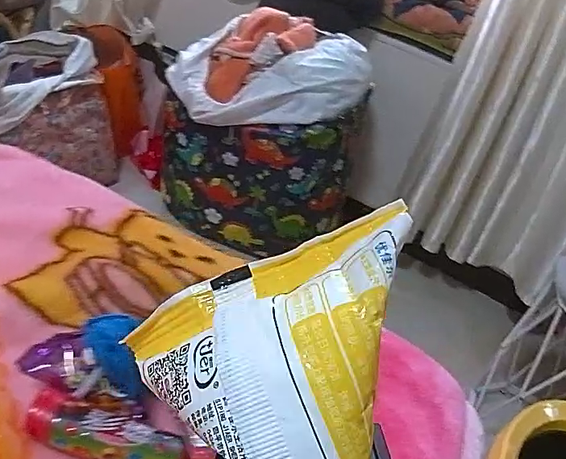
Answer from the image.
the dinosaur-print hamper at (264, 171) observed depth - 118.7 cm.
closer to viewer the yellow trash bin at (554, 417) vs the purple wrapper at (58, 357) - The purple wrapper.
the red candy packet at (110, 433) depth (from camera) - 24.1 cm.
depth of point (472, 347) - 128.9 cm.
point (205, 196) distance to camera - 127.9 cm.
direct distance the purple wrapper at (58, 357)–the yellow trash bin at (554, 417) - 38.1 cm.
point (471, 330) distance to camera - 135.9 cm.
distance from camera to point (133, 111) - 161.2 cm.
